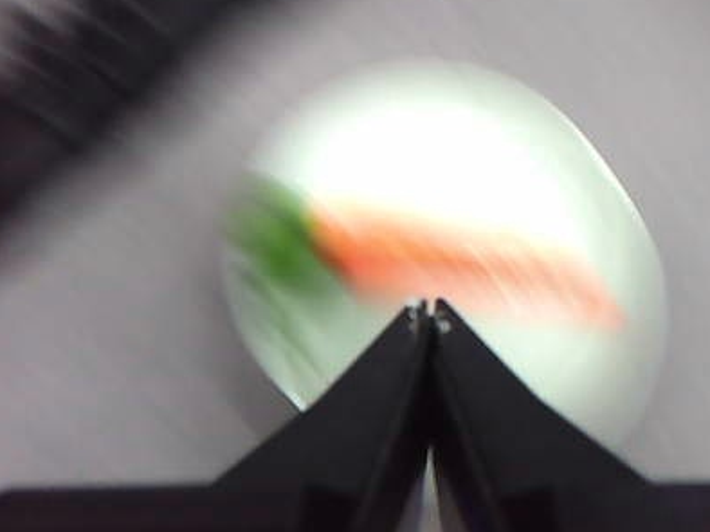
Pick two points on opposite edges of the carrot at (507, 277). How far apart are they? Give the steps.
Real size ≈ 17.0 cm
Edges: (312, 240), (613, 298)
Size in the image = √((613 − 312)² + (298 − 240)²) = 307 px
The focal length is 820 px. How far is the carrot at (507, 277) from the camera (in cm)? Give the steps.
Distance from the camera = focal length × real size ÷ size in the image = 820 × 17.0 ÷ 307 = 45.4 cm
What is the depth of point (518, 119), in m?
0.502
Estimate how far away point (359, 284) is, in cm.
45.3
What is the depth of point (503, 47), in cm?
53.5
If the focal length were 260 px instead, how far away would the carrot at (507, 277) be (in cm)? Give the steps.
Distance from the camera = focal length × real size ÷ size in the image = 260 × 17.0 ÷ 307 = 14.4 cm
